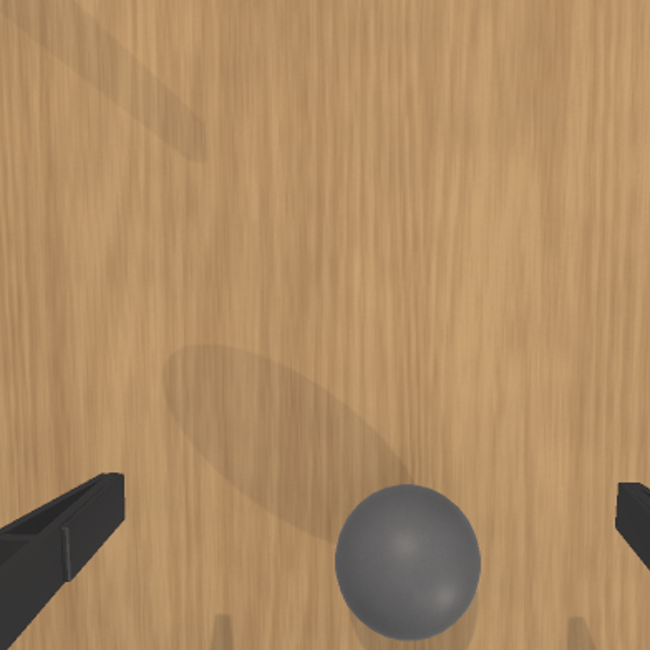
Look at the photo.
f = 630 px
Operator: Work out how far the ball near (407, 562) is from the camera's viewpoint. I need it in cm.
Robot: 16.1 centimeters
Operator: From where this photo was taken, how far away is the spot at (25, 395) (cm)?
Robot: 21.1 centimeters
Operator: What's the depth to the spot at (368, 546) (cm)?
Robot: 16.7 centimeters
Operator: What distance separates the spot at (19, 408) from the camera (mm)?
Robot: 211 millimeters
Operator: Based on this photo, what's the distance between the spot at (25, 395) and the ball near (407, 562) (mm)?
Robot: 133 millimeters
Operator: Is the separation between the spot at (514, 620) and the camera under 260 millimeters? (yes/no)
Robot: yes
